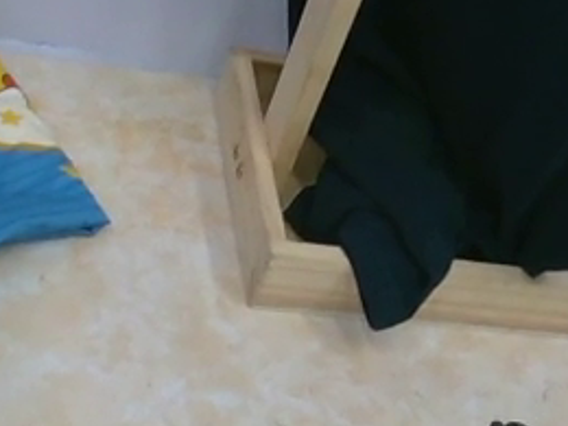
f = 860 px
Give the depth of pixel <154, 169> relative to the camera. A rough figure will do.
Its depth is about 65 cm.
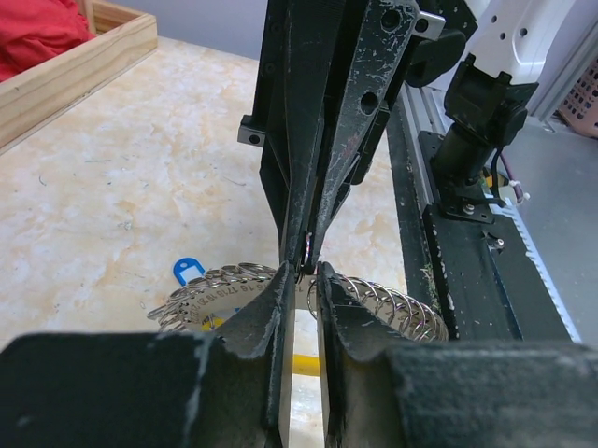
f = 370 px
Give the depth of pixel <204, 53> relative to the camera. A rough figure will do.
Its depth is about 63 cm.
